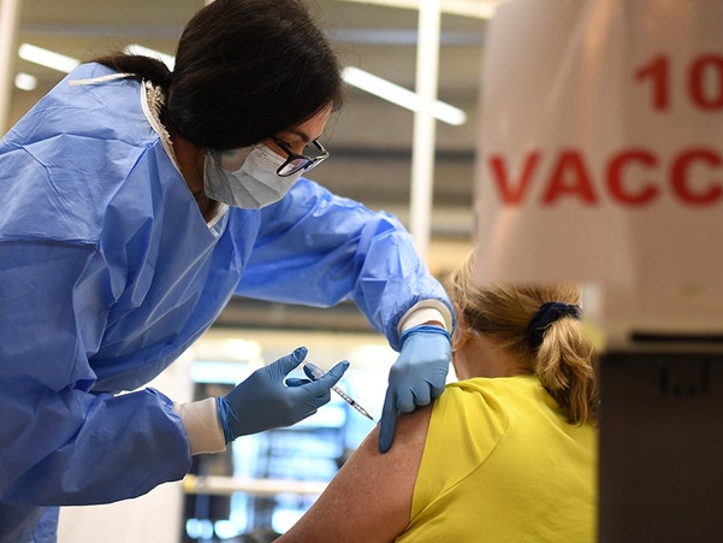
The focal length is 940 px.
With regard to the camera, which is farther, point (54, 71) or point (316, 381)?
point (54, 71)

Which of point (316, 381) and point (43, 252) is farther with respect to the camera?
point (316, 381)

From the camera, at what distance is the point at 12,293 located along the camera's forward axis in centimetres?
119

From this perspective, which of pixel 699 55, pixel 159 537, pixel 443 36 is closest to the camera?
pixel 699 55

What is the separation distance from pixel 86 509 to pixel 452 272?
108 centimetres

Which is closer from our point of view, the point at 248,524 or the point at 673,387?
the point at 673,387

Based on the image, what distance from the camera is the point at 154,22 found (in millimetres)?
4765

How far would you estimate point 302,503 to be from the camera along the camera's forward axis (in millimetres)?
4866

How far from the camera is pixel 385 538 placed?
4.06ft

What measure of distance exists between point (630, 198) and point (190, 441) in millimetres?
879

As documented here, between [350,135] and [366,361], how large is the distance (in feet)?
3.89

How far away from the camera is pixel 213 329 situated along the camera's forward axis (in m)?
4.86

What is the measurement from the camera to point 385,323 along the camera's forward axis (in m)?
1.66

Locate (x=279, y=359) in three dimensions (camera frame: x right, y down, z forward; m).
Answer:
(-0.13, 0.13, 1.45)

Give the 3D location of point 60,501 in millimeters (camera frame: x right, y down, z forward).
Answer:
(-390, 298, 1231)

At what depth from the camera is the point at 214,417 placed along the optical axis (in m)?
1.37

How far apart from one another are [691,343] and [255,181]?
884 millimetres

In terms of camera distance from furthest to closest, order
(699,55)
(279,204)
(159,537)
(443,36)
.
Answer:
(443,36) → (159,537) → (279,204) → (699,55)

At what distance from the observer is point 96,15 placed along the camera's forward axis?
4796mm

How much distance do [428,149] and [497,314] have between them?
255 cm

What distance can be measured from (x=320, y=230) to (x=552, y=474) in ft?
2.36

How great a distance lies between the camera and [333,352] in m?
4.80

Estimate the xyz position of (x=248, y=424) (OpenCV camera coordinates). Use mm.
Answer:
(-167, 226, 1396)
